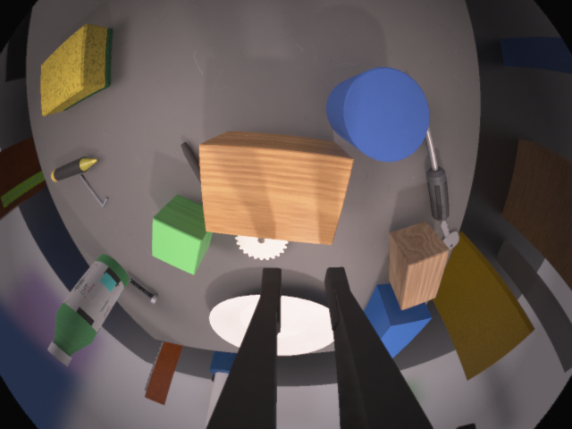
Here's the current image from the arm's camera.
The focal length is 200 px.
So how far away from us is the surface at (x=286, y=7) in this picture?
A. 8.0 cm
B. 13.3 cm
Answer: A.
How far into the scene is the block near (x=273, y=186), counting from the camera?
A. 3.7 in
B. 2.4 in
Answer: A.
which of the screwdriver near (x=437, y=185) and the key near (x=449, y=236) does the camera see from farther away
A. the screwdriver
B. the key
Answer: B.
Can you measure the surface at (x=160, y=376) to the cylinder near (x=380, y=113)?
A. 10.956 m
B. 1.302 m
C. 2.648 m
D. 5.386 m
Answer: C.
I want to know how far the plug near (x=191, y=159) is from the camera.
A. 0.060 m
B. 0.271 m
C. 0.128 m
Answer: C.
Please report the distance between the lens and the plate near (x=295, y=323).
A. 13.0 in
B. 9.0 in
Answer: B.
